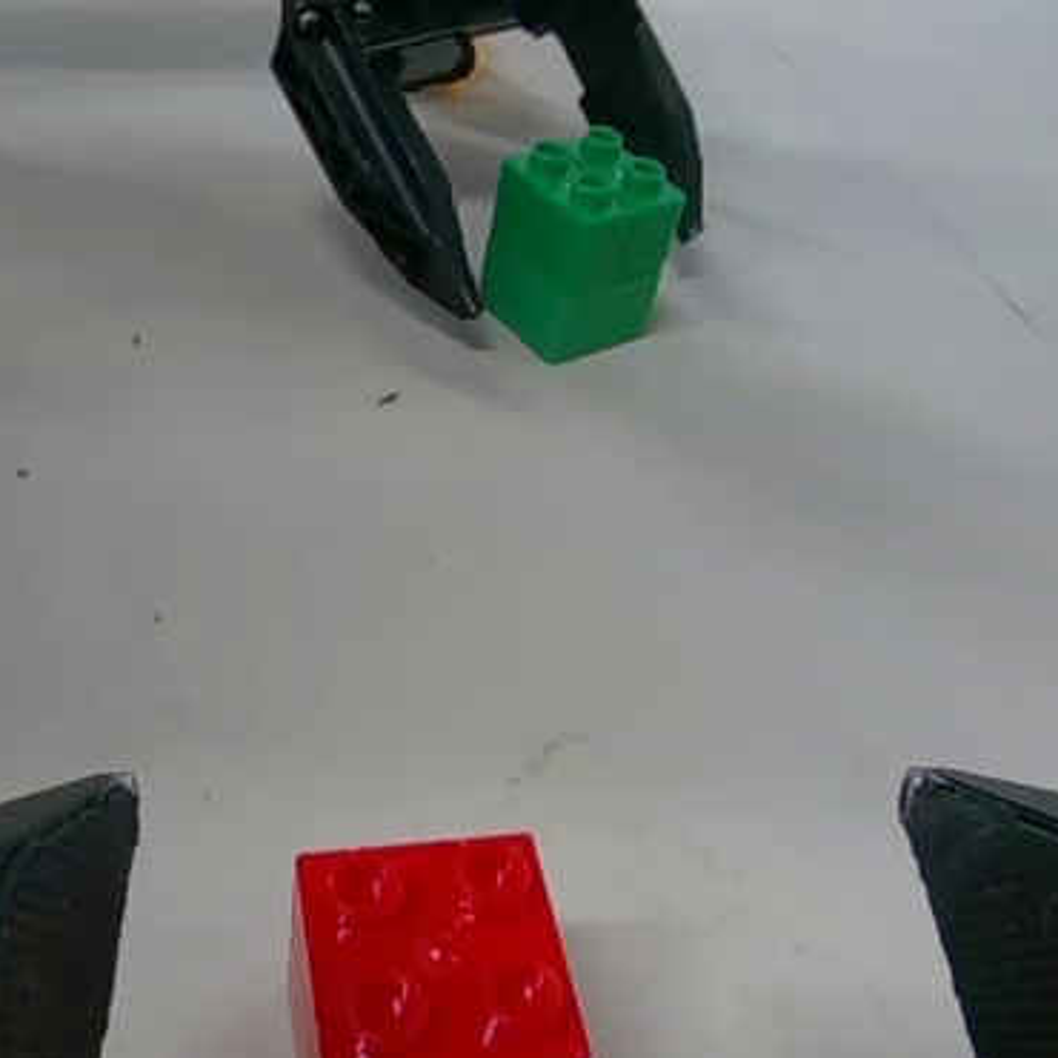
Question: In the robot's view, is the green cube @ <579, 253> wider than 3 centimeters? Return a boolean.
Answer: True

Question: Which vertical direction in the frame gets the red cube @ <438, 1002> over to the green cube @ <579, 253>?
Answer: Up.

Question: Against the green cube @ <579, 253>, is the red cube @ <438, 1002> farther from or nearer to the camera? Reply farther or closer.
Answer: Closer.

